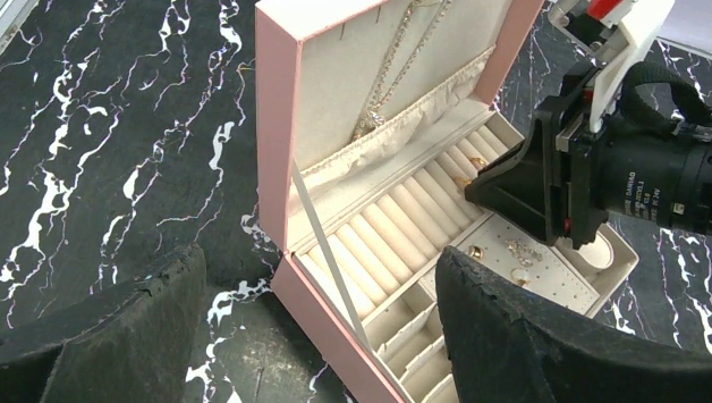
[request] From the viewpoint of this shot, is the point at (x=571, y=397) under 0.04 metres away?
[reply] No.
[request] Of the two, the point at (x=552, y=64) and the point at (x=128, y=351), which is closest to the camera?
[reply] point at (x=128, y=351)
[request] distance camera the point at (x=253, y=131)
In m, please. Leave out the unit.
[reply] 0.443
